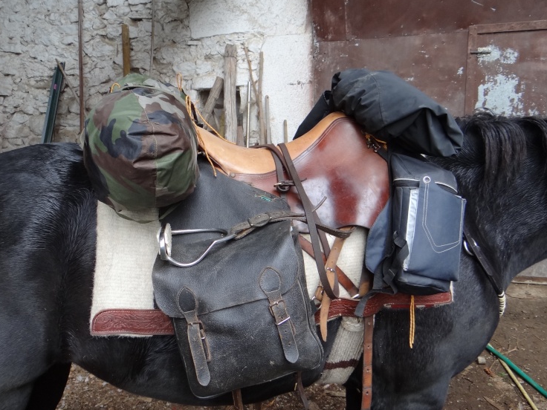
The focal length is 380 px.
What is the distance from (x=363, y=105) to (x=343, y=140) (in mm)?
138

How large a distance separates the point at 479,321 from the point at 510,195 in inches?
18.4

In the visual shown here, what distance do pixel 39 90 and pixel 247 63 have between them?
2529 mm

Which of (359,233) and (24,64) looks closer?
(359,233)

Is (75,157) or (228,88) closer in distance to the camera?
(75,157)

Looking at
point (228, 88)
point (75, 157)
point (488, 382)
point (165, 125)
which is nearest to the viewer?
point (165, 125)

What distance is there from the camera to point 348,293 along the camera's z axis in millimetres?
1227

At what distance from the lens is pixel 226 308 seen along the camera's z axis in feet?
3.40

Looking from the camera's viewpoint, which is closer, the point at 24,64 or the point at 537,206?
the point at 537,206

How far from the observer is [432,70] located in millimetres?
3355

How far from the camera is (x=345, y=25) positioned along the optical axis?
349cm

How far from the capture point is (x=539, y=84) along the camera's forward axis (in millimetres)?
3137

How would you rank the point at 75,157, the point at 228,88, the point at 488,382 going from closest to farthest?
1. the point at 75,157
2. the point at 488,382
3. the point at 228,88

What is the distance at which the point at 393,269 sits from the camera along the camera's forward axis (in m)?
1.13

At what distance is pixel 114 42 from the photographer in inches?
166

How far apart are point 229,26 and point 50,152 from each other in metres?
3.04

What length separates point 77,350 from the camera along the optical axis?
117 centimetres

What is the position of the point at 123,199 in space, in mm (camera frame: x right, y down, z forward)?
(-408, -15, 1028)

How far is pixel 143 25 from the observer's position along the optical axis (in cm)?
408

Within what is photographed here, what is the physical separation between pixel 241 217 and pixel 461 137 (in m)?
0.76

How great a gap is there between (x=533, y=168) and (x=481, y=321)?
58cm

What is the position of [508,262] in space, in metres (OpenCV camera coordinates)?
(0.87, 0.21, 1.39)

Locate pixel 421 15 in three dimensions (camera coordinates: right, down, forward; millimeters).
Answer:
(1293, -1664, 3272)
